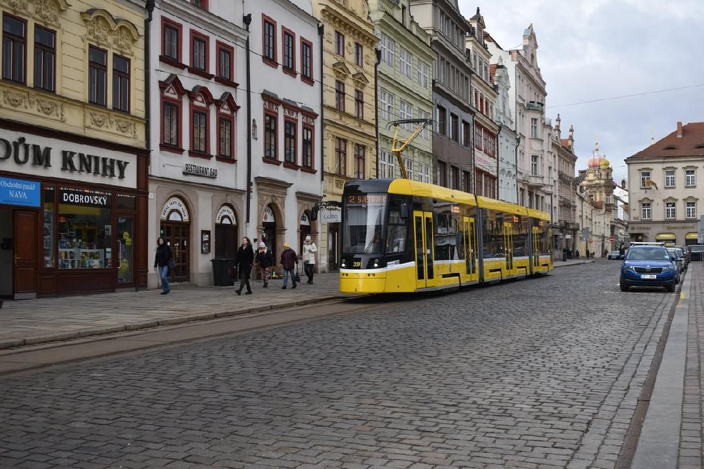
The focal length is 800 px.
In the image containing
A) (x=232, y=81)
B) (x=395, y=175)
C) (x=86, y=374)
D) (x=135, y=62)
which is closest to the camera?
(x=86, y=374)

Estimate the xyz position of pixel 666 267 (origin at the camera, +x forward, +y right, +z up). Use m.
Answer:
(27.06, 10.62, -1.11)

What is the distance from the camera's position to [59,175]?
73.9 feet

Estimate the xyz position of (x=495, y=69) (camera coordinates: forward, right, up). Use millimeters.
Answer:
(76625, 13656, 15783)

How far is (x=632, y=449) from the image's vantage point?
20.0 ft

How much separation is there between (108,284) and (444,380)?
1746 cm

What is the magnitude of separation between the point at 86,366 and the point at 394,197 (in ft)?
42.9

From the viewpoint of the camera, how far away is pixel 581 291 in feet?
88.2

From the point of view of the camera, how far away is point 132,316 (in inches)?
665

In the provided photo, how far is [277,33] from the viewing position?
34594mm

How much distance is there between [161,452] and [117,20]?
21.6m

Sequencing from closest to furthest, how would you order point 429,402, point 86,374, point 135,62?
point 429,402 → point 86,374 → point 135,62

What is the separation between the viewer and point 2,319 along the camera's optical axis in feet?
52.8

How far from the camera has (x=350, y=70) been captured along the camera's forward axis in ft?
135

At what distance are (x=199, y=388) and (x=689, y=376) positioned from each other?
5575mm

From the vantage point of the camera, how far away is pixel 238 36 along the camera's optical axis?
3142 centimetres

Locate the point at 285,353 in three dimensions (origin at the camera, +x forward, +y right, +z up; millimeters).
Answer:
(11406, -950, -1689)

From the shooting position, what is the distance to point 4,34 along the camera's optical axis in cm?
2098

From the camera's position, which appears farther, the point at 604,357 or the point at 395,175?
the point at 395,175

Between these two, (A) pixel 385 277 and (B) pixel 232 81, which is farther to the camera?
(B) pixel 232 81

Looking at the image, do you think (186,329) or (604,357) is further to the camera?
(186,329)

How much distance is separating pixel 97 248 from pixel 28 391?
1622 cm

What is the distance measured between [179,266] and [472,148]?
40.1m
